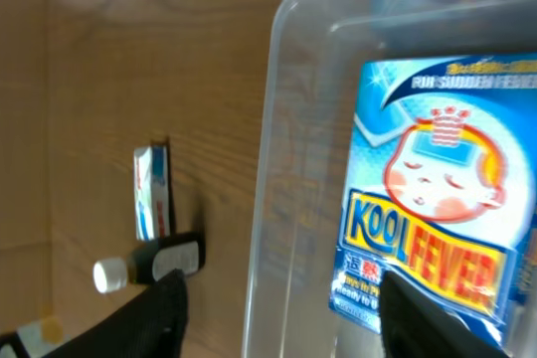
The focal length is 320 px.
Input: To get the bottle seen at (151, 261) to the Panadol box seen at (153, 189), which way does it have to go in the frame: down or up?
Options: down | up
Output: up
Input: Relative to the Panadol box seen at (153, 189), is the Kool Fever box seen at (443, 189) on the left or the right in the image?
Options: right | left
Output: right
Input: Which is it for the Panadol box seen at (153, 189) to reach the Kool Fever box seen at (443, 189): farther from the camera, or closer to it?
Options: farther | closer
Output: closer
